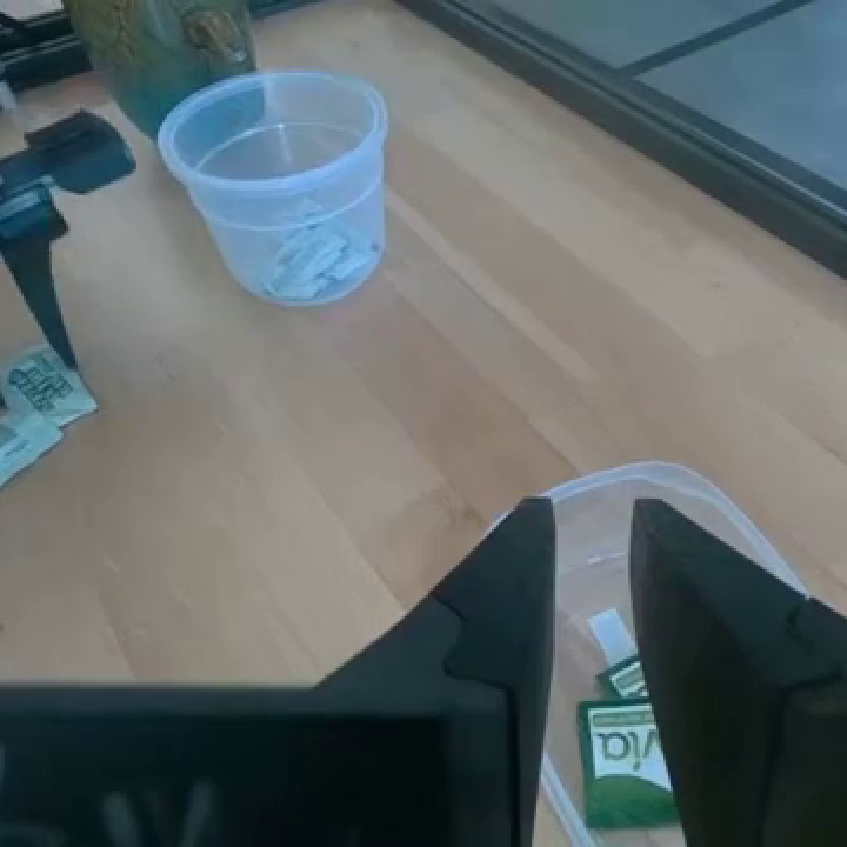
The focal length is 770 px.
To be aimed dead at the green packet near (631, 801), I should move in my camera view down.
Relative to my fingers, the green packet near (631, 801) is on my right.
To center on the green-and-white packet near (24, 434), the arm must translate left.
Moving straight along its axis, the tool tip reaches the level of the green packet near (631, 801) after 91 mm.
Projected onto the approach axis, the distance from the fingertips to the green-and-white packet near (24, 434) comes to 236 mm.
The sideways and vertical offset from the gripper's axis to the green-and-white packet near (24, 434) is 240 mm left and 76 mm down.
